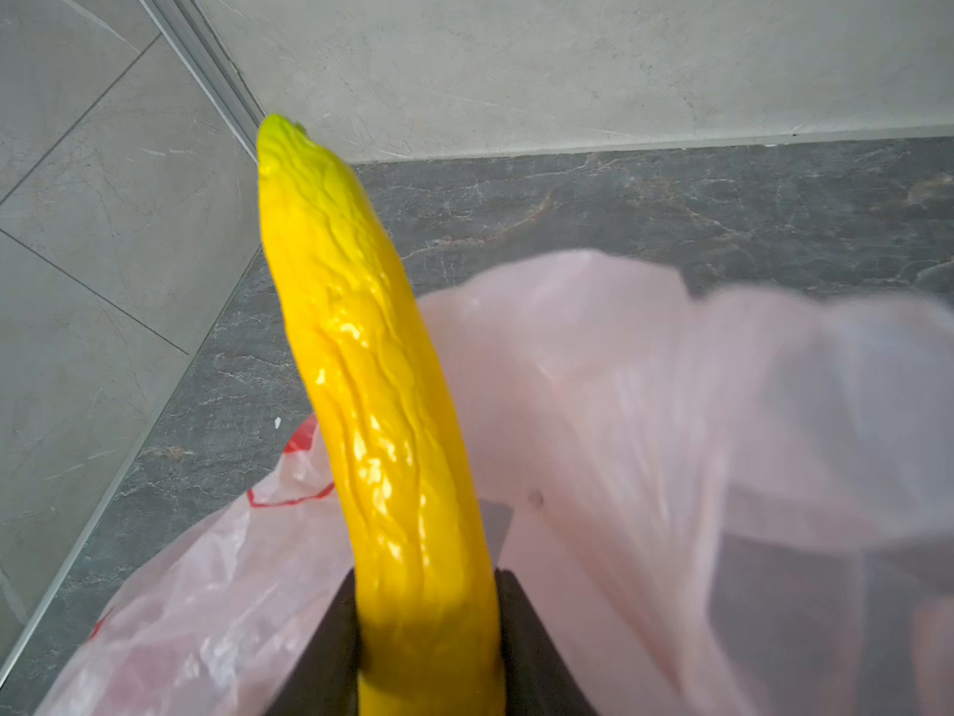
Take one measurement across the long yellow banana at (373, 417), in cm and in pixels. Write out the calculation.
Real span: about 2.6 cm
Edges: (320, 429), (452, 401)
Apparent span = sqrt((452 - 320)^2 + (429 - 401)^2) = 135 px
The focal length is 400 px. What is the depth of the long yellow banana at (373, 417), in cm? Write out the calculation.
Distance = focal length * real span / apparent span = 400 * 2.6 / 135 = 7.7 cm
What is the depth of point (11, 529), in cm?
39.5
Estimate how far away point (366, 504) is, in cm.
7.4
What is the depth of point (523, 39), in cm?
37.1
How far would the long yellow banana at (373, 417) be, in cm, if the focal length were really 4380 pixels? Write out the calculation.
Distance = focal length * real span / apparent span = 4380 * 2.6 / 135 = 84.4 cm
